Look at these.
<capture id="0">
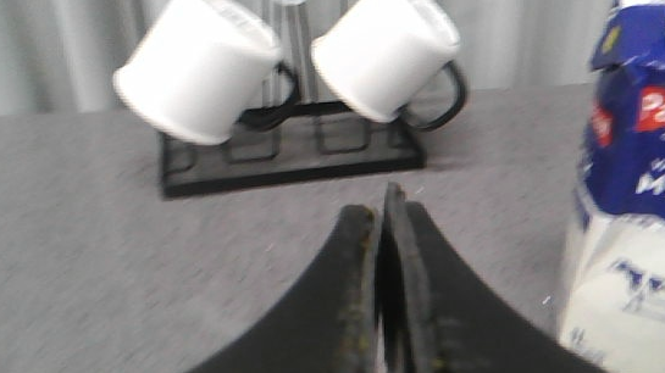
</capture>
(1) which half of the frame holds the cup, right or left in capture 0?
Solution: Left.
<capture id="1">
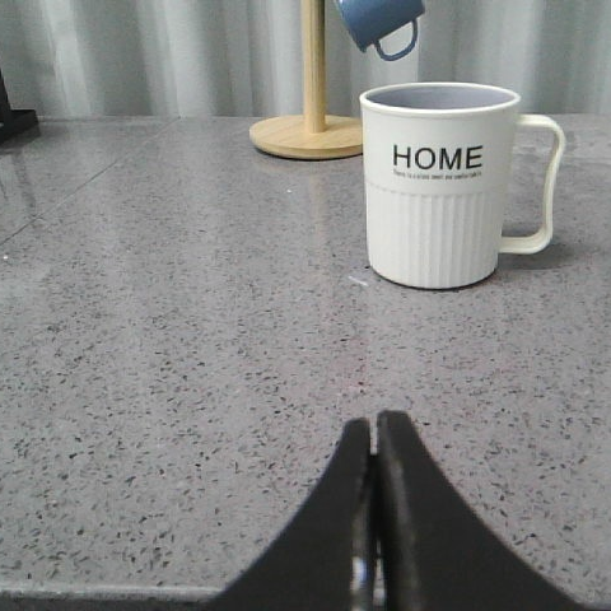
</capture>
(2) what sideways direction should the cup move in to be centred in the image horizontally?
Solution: Left.
